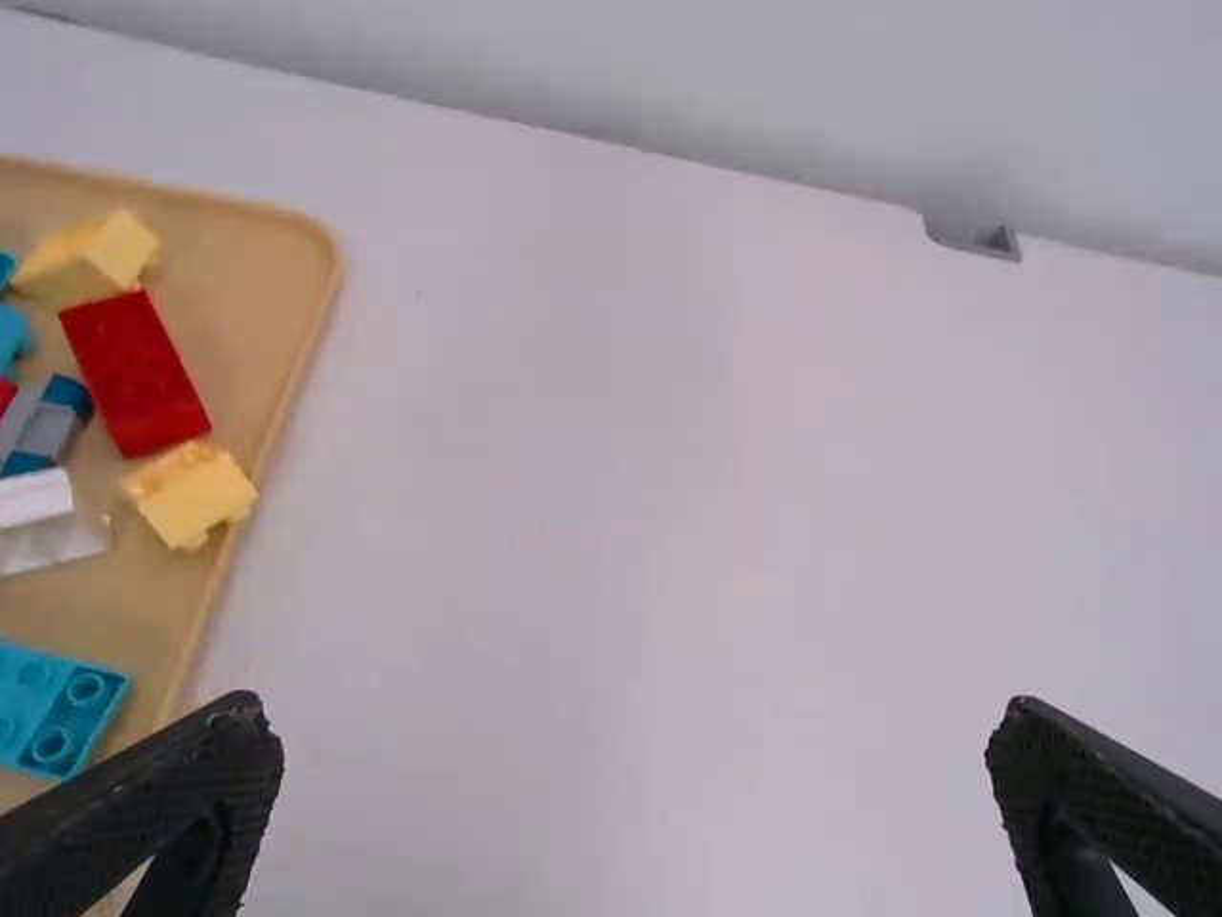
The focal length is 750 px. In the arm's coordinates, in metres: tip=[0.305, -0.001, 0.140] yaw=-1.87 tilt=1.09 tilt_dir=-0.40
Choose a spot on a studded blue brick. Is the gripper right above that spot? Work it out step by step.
Studded blue brick: at (58, 713)
Spot straight below the gripper: (526, 896)
Offset right in the picture: about -0.144 m
Offset up in the picture: about 0.042 m
Picture right, in the arm's axes = (cos(yaw), sin(yaw)) = (cos(-1.87), sin(-1.87)) = (-0.295, -0.956)
Picture up, in the arm's axes = (-sin(yaw), cos(yaw)) = (0.956, -0.295)
Move = offset right * picture right + offset up * picture up = -0.144 * (-0.295, -0.956) + 0.042 * (0.956, -0.295) = (0.083, 0.125) m
Target = tip + move = (0.305, -0.001) + (0.083, 0.125) = (0.388, 0.124) m
Length of the move = sqrt(0.083^2 + 0.125^2) = 0.150 m
Lined up (within 0.02 m)? 0.150 >= 0.02, so no
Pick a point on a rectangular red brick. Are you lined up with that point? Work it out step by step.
Rectangular red brick: at (134, 373)
Spot straight below the gripper: (526, 896)
Offset right in the picture: about -0.164 m
Offset up in the picture: about 0.164 m
Picture right, in the arm's axes = (cos(yaw), sin(yaw)) = (cos(-1.87), sin(-1.87)) = (-0.295, -0.956)
Picture up, in the arm's axes = (-sin(yaw), cos(yaw)) = (0.956, -0.295)
Move = offset right * picture right + offset up * picture up = -0.164 * (-0.295, -0.956) + 0.164 * (0.956, -0.295) = (0.205, 0.108) m
Target = tip + move = (0.305, -0.001) + (0.205, 0.108) = (0.510, 0.107) m
Length of the move = sqrt(0.205^2 + 0.108^2) = 0.232 m
Lined up (within 0.02 m)? 0.232 >= 0.02, so no
